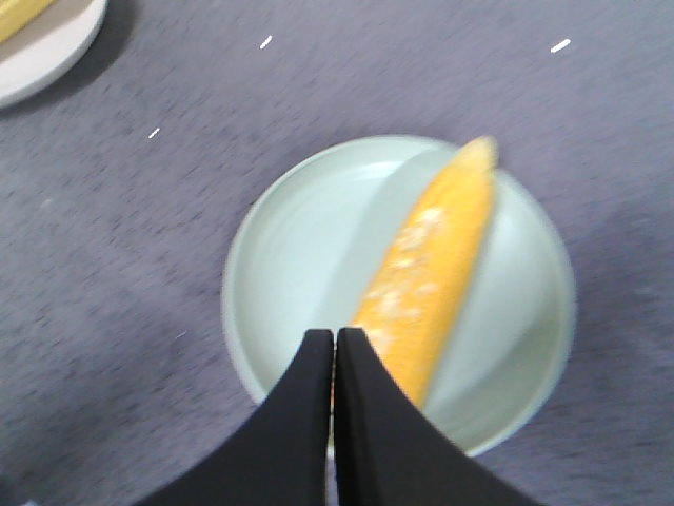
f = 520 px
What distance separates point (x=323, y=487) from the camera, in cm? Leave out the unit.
6.1

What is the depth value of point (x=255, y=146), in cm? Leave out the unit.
36.6

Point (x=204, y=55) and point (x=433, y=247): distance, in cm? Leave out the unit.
24.5

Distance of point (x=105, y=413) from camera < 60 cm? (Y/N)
Y

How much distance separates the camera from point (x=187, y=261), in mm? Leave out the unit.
323

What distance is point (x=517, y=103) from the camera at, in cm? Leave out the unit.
39.4

